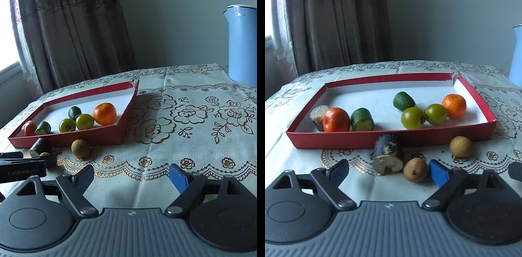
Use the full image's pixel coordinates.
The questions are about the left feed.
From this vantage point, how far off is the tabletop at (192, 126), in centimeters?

About 21 centimeters.

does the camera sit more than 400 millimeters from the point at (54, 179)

No.

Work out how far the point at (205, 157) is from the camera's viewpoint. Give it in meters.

About 0.16 meters.

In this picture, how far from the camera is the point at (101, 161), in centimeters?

About 20 centimeters.

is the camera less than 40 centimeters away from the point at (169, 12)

No.

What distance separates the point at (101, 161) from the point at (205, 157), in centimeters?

About 14 centimeters.

